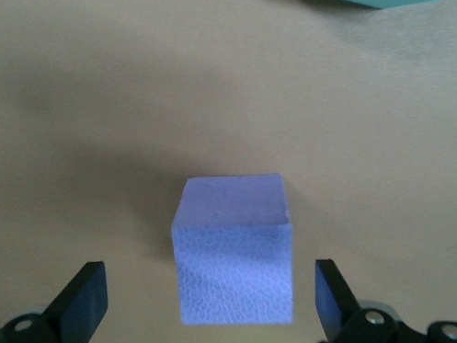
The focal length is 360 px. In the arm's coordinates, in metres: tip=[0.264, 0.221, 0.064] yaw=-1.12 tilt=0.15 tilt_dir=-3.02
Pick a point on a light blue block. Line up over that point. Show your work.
Light blue block: at (231, 228)
Spot straight below the gripper: (212, 259)
Gap right in the image ≈ 0.009 m
Gap up in the image ≈ 0.016 m
Image right, in the arm's axes = (cos(yaw), sin(yaw)) = (cos(-1.12), sin(-1.12)) = (0.436, -0.900)
Image up, in the arm's axes = (-sin(yaw), cos(yaw)) = (0.900, 0.436)
Move = gap right × image right + gap up × image up = 0.009 × (0.436, -0.900) + 0.016 × (0.900, 0.436) = (0.018, -0.001) m
Target = tip + move = (0.264, 0.221) + (0.018, -0.001) = (0.282, 0.220) m
Length of the move = √(0.018² + (-0.001)²) = 0.018 m
Already lined up (within 0.02 m)? 0.018 < 0.02, so yes
